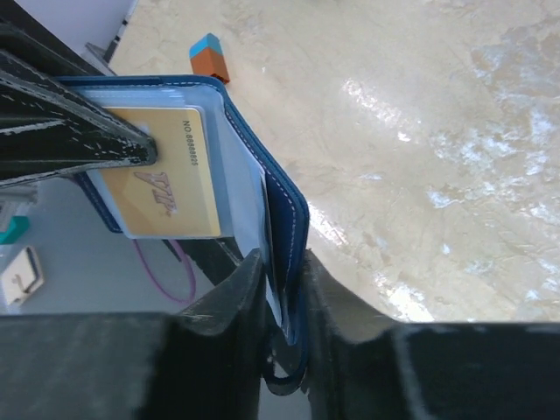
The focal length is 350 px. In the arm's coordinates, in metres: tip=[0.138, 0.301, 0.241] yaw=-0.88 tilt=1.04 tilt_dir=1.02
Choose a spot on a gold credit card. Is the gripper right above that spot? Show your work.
Gold credit card: at (164, 199)
Going straight down, the gripper lands at: (393, 249)
Offset right in the image ≈ -0.066 m
Offset up in the image ≈ 0.029 m
Image right, in the arm's axes = (cos(yaw), sin(yaw)) = (cos(-0.88), sin(-0.88)) = (0.637, -0.771)
Image up, in the arm's axes = (-sin(yaw), cos(yaw)) = (0.771, 0.637)
Move = offset right × image right + offset up × image up = -0.066 × (0.637, -0.771) + 0.029 × (0.771, 0.637) = (-0.020, 0.069) m
Goal = tip + move = (0.138, 0.301) + (-0.020, 0.069) = (0.118, 0.370) m
Length of the move = √((-0.020)² + 0.069²) = 0.072 m
Lined up (within 0.02 m)? 0.072 ≥ 0.02, so no
